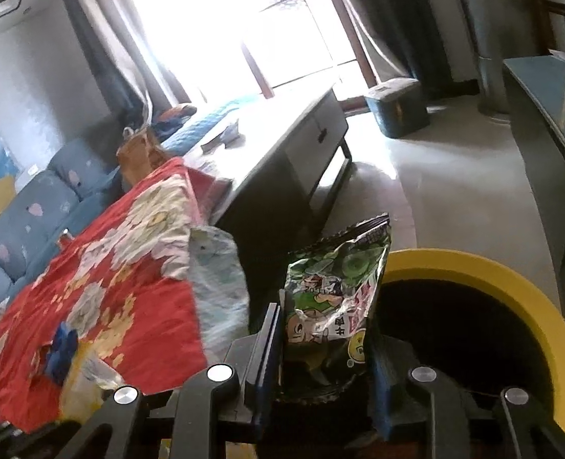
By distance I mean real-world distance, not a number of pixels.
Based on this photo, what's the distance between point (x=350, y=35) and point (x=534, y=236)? 1.690m.
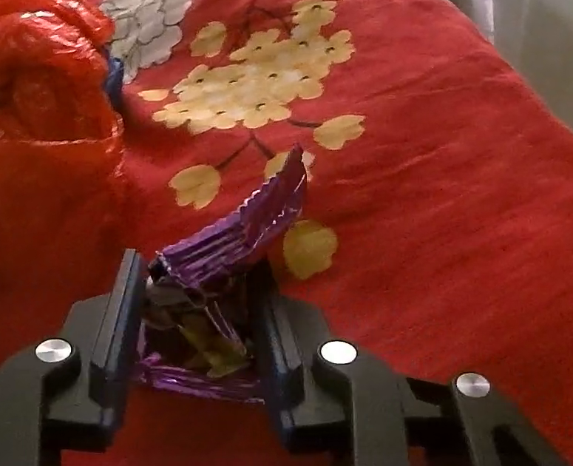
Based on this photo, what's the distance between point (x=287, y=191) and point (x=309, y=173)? 0.034m.
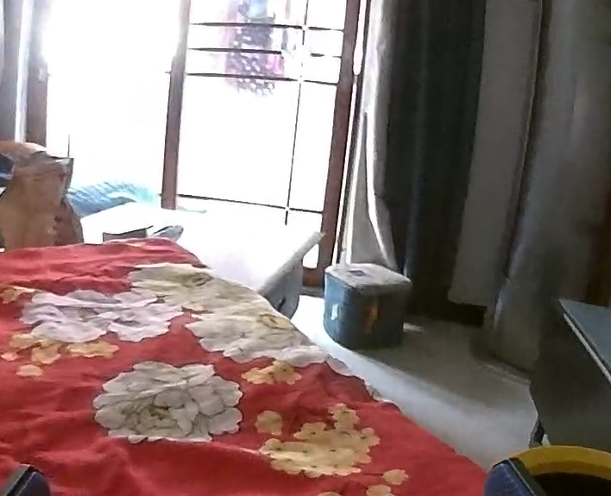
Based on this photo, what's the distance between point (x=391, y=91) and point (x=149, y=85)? 1.225m.
